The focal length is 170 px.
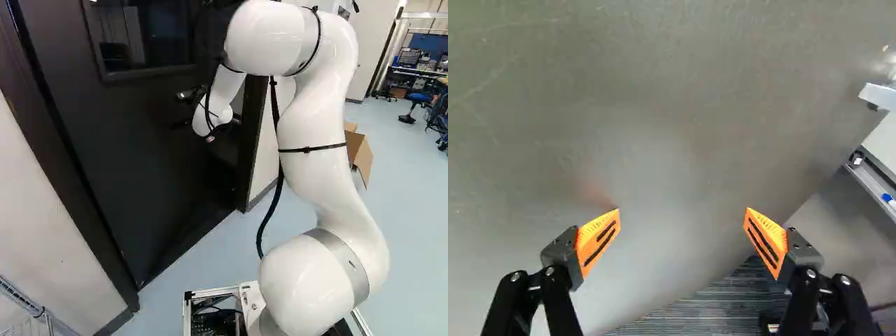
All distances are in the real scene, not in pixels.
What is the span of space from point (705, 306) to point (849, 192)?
88.7 centimetres

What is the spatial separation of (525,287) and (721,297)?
1.011m

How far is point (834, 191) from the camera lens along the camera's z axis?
32.76 inches

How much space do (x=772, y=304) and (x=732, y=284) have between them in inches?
8.45

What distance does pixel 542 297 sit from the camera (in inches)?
3.61

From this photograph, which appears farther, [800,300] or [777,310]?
[777,310]

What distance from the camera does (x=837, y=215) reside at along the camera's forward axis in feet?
2.639

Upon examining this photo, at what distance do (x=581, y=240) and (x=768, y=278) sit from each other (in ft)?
3.744

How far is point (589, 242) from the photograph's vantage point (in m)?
0.129

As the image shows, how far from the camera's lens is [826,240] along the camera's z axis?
842 millimetres

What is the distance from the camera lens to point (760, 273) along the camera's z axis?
960 mm

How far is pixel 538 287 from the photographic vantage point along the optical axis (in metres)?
0.097

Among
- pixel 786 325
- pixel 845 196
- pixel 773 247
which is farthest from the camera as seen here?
pixel 845 196

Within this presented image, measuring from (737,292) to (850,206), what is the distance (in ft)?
2.263

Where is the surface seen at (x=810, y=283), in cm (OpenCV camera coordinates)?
(7.8, 6.4, 9.7)

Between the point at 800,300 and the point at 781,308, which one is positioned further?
the point at 781,308

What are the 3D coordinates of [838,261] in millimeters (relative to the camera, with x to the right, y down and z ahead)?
(754, 406, 767)

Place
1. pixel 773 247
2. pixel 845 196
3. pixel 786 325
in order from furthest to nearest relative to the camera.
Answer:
1. pixel 845 196
2. pixel 773 247
3. pixel 786 325

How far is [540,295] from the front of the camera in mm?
98

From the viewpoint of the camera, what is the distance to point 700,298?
857 mm

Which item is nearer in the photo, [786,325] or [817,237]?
[786,325]

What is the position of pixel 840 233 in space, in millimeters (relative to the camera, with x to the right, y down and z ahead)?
(771, 276, 778)
